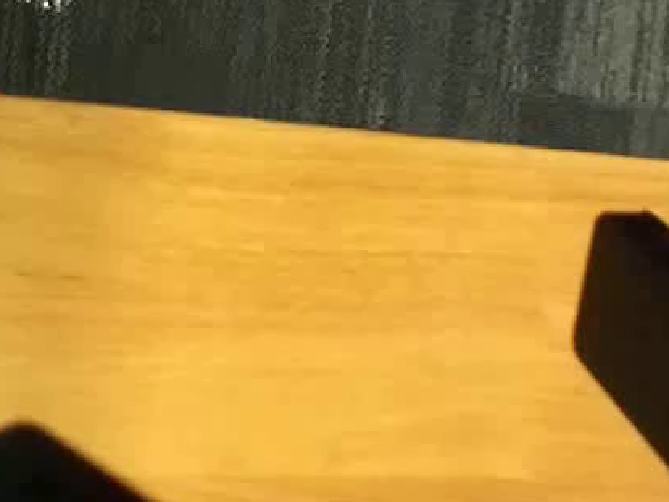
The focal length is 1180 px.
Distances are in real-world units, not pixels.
[INFO] distance between the point at <128, 265> and the point at <16, 184>: 54 mm
[INFO] line length the point at <63, 459> to the point at <132, 239>: 358 mm
[INFO] Distance (the point at <215, 330>, the point at <484, 112>): 861 mm
[INFO] depth offset the point at <484, 112> relative to the point at <215, 330>: 820 mm
